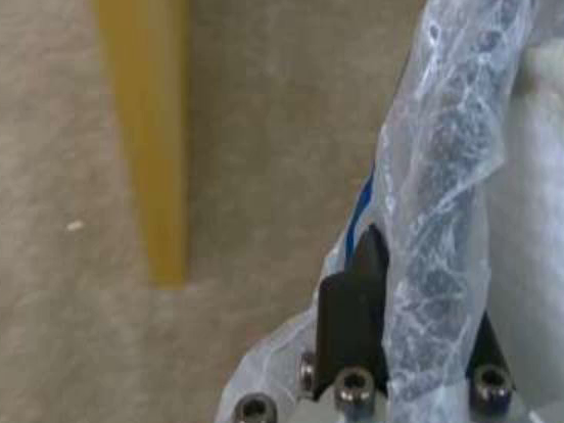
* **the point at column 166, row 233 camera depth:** 34.3 centimetres.
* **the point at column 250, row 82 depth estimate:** 48.5 centimetres.
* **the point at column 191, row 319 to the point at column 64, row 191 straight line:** 13.1 centimetres.
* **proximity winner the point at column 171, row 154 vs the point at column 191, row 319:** The point at column 171, row 154.
